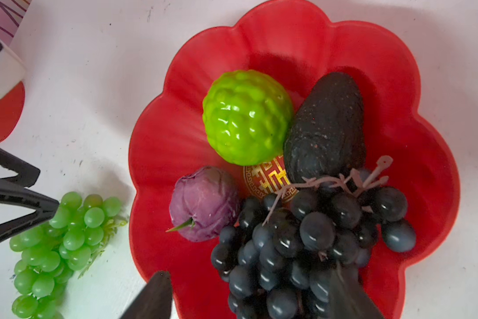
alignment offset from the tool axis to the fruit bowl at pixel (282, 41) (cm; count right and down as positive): 2.4, -2.4
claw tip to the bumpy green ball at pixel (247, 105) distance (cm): 14.7
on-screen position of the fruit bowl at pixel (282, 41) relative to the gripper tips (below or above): above
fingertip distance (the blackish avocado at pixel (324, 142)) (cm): 12.7
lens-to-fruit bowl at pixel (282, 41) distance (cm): 27.2
